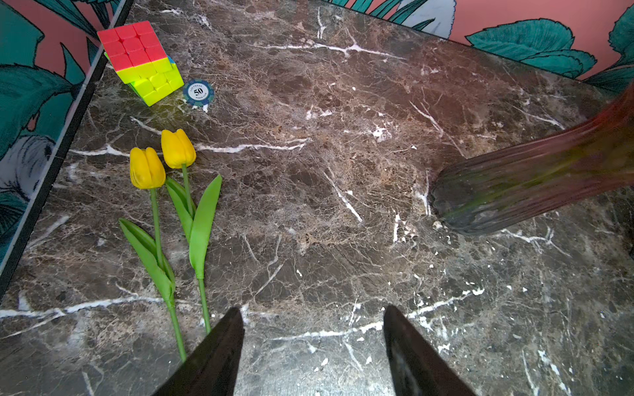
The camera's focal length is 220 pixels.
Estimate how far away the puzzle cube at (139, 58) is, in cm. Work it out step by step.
Physical span ~ 5.6 cm
Edge pixels: (117, 73), (161, 45)
Span in the image = sqrt((161 - 117)**2 + (73 - 45)**2) = 52 px
Distance = focal length * physical span / span in the image = 220 * 5.6 / 52 = 23.7 cm
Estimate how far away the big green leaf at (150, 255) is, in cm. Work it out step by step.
Physical span ~ 9.2 cm
Edge pixels: (129, 221), (173, 293)
Span in the image = sqrt((173 - 129)**2 + (293 - 221)**2) = 84 px
Distance = focal length * physical span / span in the image = 220 * 9.2 / 84 = 24.1 cm
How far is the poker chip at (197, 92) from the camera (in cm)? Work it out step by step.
Physical span ~ 3.9 cm
Edge pixels: (195, 105), (201, 79)
Span in the image = sqrt((201 - 195)**2 + (105 - 79)**2) = 27 px
Distance = focal length * physical span / span in the image = 220 * 3.9 / 27 = 31.8 cm
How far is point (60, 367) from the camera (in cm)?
20.8
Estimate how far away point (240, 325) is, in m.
0.10
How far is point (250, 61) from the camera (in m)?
0.35
